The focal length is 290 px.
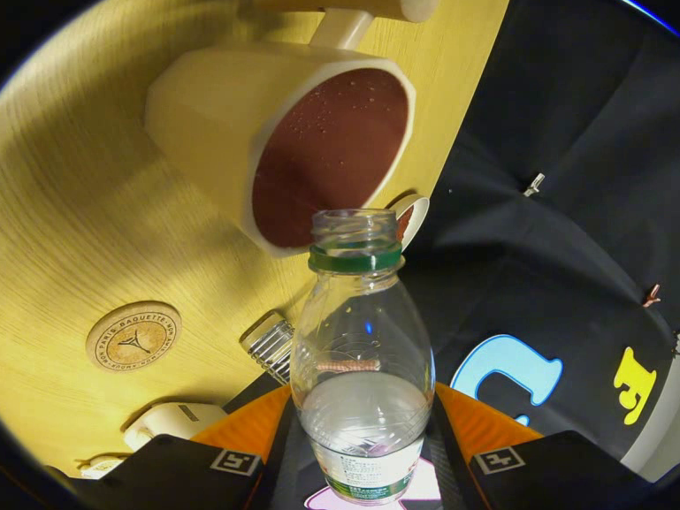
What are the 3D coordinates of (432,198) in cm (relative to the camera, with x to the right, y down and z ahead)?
(29.4, -21.1, 87.9)

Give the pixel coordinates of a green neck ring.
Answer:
(356,262)

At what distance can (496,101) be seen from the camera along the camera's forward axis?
0.706 m

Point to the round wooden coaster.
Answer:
(133, 337)

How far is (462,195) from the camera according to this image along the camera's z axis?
876 millimetres

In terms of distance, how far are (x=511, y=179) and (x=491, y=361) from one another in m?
0.680

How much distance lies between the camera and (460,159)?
88.1 cm

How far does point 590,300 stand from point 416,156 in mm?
811

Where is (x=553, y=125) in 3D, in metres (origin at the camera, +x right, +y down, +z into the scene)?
(0.644, -0.479, 0.629)

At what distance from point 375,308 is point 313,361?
0.033 metres

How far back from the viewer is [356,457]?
0.301 feet

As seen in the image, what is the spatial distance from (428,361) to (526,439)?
0.054m

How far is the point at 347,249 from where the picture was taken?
89 millimetres

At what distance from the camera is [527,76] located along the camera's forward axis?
578 millimetres

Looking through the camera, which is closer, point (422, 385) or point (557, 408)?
point (422, 385)

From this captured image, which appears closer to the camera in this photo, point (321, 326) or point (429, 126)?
point (321, 326)

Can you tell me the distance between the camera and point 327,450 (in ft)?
0.320

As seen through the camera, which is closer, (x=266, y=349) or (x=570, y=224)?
(x=266, y=349)

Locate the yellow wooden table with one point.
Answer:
(59, 201)

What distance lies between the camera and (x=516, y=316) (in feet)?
2.141
